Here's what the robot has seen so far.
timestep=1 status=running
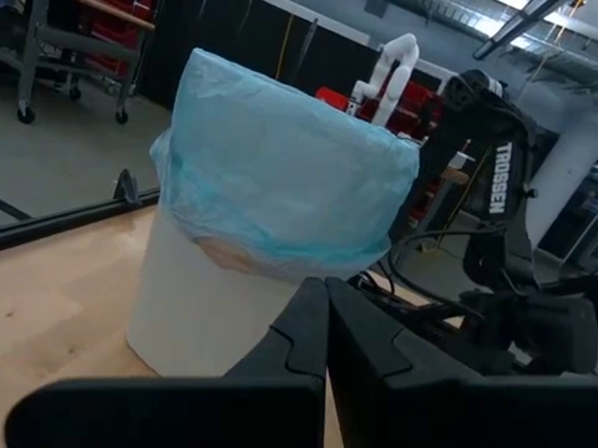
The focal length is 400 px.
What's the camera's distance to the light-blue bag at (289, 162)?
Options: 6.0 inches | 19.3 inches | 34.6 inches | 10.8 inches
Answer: 10.8 inches
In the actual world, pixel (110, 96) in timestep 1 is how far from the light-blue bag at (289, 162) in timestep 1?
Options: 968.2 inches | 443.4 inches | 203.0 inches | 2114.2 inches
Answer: 203.0 inches
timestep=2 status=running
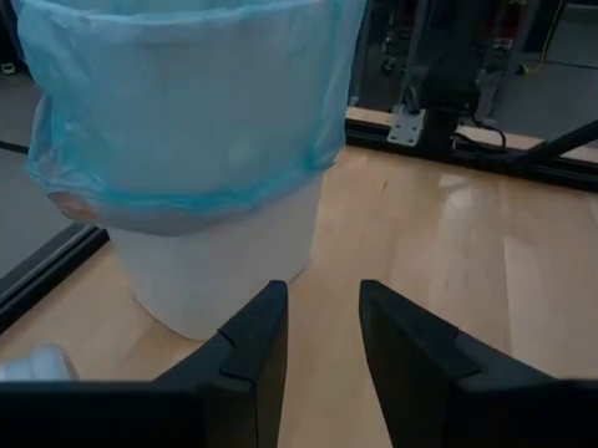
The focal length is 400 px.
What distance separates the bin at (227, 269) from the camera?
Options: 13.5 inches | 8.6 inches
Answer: 13.5 inches
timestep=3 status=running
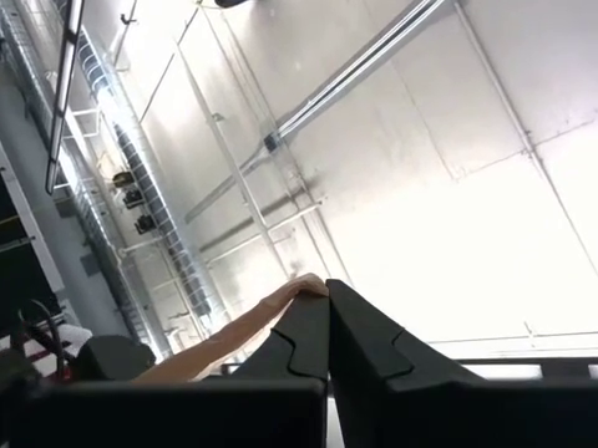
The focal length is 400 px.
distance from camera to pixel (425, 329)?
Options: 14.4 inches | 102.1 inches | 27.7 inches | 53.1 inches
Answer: 102.1 inches
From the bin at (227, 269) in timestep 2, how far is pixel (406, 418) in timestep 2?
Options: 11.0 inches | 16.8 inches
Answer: 11.0 inches
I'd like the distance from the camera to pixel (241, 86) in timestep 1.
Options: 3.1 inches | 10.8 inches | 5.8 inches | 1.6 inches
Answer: 10.8 inches
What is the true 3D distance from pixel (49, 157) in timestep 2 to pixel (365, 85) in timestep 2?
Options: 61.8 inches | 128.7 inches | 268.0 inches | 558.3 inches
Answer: 128.7 inches
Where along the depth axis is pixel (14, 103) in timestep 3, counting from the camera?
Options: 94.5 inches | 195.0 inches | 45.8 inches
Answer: 195.0 inches
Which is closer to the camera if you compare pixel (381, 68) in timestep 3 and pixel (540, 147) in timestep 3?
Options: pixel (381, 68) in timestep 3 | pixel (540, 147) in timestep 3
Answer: pixel (540, 147) in timestep 3
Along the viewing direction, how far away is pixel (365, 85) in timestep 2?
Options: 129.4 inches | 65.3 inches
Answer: 129.4 inches
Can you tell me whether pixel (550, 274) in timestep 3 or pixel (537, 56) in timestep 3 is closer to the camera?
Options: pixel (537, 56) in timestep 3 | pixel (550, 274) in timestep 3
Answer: pixel (537, 56) in timestep 3
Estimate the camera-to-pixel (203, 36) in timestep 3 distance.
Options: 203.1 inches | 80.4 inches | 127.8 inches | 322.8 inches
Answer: 127.8 inches
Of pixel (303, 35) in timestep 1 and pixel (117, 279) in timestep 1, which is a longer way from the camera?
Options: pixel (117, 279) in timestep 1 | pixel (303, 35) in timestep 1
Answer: pixel (303, 35) in timestep 1
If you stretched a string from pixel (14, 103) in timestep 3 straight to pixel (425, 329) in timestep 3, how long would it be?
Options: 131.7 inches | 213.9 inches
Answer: 213.9 inches
